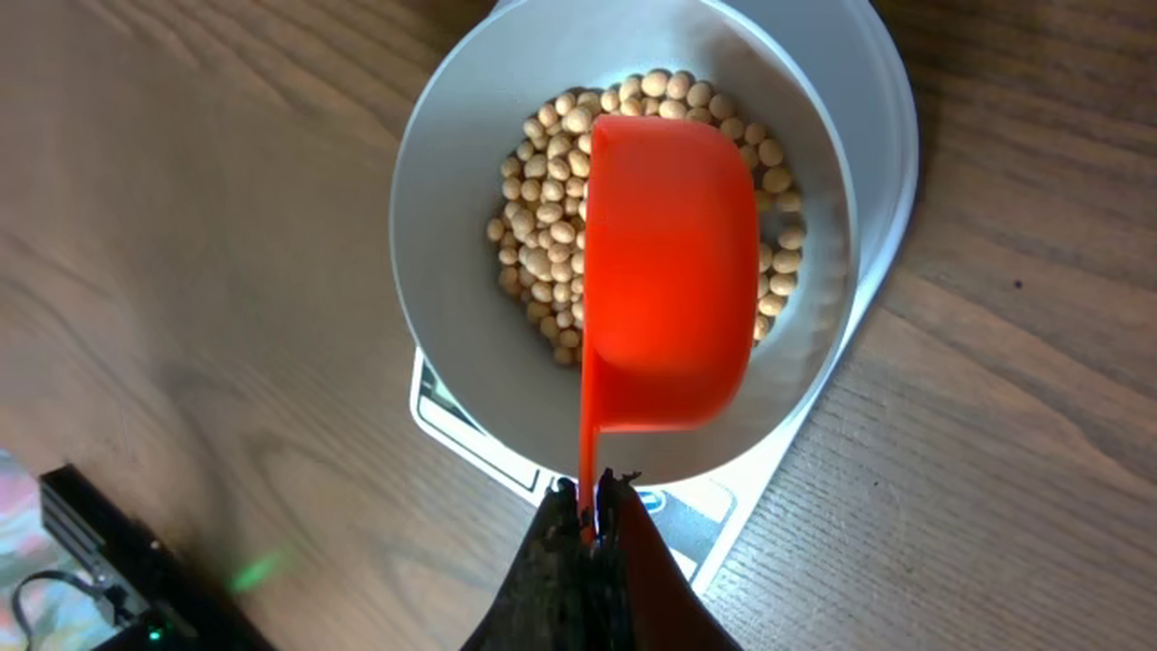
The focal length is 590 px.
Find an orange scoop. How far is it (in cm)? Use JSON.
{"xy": [673, 216], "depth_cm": 10.2}
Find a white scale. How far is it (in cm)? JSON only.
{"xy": [700, 507], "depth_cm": 21.0}
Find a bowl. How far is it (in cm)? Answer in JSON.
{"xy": [548, 46], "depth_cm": 14.8}
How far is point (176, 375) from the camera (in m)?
0.395
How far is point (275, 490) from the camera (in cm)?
37.0
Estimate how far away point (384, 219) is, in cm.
27.7
